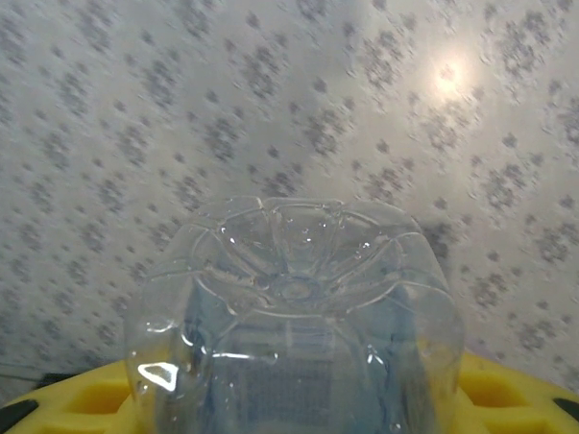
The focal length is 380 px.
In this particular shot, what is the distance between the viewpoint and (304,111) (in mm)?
381

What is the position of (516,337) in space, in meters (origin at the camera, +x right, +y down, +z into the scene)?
(0.274, 0.146, 0.448)

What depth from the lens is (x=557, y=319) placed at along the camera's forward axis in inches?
16.65

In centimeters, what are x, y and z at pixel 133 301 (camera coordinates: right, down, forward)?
(-24.2, 13.1, 58.0)

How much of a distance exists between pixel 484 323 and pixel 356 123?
288mm

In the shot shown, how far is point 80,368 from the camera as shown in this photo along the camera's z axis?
704mm

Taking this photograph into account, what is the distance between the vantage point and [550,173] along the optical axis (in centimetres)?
35.2

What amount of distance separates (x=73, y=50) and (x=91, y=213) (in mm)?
210

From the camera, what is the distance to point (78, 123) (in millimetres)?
450

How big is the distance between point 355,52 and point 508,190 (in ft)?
0.662

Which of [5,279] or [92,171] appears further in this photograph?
[5,279]

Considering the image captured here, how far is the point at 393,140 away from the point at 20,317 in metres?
0.711

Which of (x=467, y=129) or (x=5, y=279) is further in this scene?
(x=5, y=279)

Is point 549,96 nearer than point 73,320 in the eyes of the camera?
Yes

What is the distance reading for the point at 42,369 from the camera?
72.8cm

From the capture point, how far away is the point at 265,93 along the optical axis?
1.252ft

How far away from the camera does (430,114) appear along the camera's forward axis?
354 mm

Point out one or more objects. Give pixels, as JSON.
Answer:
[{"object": "clear plastic bottle", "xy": [293, 323]}]
